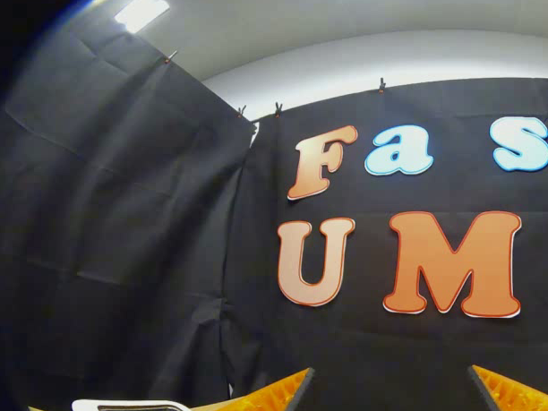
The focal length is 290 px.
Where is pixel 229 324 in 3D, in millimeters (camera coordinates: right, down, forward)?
(-219, 539, 1137)

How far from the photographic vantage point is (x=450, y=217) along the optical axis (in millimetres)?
719

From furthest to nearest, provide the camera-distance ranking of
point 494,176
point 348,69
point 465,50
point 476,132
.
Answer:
point 348,69 > point 465,50 > point 476,132 > point 494,176

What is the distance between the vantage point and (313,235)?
1039 mm

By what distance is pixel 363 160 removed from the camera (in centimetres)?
103.9

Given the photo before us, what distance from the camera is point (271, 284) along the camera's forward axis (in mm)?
1111

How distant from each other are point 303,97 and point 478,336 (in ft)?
5.182

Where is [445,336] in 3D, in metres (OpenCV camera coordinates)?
(0.416, 0.384, 0.582)

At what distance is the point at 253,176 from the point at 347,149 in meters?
0.496

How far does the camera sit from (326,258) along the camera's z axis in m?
0.955

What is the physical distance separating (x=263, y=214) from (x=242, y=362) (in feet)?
2.341

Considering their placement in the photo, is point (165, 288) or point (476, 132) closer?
point (476, 132)

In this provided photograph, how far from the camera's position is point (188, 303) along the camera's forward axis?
1121 millimetres

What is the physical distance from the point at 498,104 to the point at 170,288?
146.7 centimetres

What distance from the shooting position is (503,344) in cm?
46.6

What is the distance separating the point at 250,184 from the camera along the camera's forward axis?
141.2cm

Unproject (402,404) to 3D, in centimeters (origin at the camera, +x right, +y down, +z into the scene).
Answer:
(29.8, 62.7, 57.5)

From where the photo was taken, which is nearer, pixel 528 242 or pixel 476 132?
pixel 528 242

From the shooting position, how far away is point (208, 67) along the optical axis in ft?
8.052

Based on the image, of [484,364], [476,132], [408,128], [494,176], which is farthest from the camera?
[408,128]

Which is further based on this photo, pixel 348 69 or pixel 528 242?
pixel 348 69

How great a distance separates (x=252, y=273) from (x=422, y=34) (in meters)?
1.831

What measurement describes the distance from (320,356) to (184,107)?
135.4cm
